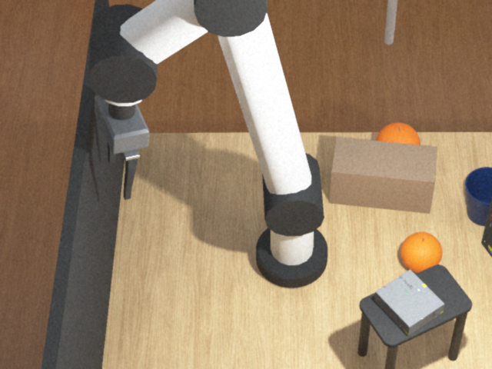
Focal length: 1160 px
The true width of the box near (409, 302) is eight centimetres.
